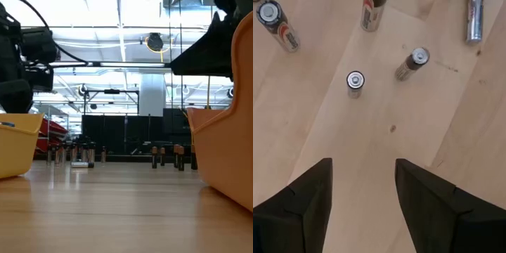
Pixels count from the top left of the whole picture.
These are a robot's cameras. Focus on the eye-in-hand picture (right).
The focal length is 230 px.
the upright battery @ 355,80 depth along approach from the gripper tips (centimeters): 3
